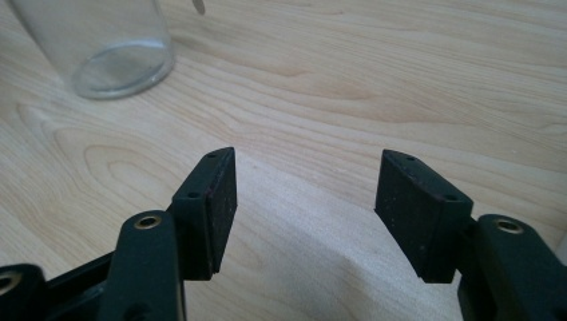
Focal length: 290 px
[INFO] estimated 3D distance, the spot at pixel 237,308 to the spot at pixel 60,232: 0.092 metres
[INFO] larger camera distance the spot at pixel 276,195 or the spot at pixel 134,258: The spot at pixel 276,195
[INFO] the spot at pixel 60,232 distance to camera: 0.135 metres
[INFO] farther from viewpoint the spot at pixel 458,20 vs the spot at pixel 166,30: The spot at pixel 458,20
